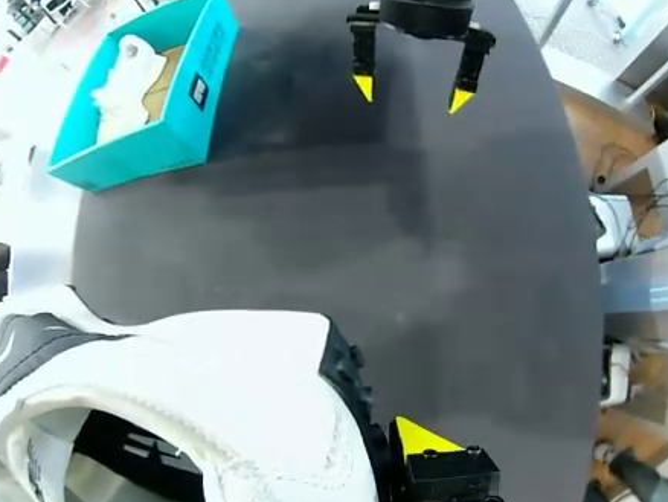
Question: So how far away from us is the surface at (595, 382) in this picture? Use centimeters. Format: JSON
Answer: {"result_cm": 36.0}

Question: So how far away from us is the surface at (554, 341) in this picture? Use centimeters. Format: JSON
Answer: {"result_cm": 38.6}

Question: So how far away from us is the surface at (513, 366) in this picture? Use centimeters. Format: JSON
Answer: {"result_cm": 38.7}

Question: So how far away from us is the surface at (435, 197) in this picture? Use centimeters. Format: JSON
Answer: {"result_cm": 45.0}

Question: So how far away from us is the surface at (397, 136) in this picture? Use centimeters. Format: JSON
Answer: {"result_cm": 47.7}

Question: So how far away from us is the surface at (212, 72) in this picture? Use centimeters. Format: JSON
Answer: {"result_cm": 49.4}

